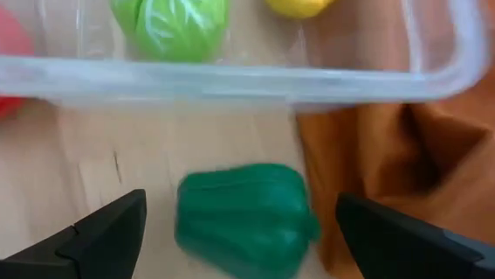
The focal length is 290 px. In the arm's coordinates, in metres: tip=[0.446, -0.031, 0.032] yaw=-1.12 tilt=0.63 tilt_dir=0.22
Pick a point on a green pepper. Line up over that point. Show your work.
Green pepper: pixel (247, 224)
Going straight down, the gripper lands at: (241, 204)
Gap right in the picture ≈ 0.000 m
Gap up in the picture ≈ -0.008 m
Picture right, in the arm's axes = (cos(yaw), sin(yaw)) = (cos(-1.12), sin(-1.12)) = (0.436, -0.900)
Picture up, in the arm's axes = (-sin(yaw), cos(yaw)) = (0.900, 0.436)
Move = gap right · picture right + gap up · picture up = 0.000 · (0.436, -0.900) + (-0.008) · (0.900, 0.436) = (-0.007, -0.003) m
Target = tip + move = (0.446, -0.031) + (-0.007, -0.003) = (0.439, -0.034) m
Length of the move = √((-0.007)² + (-0.003)²) = 0.008 m
Lined up before the move (within 0.02 m)? 0.008 < 0.02, so yes
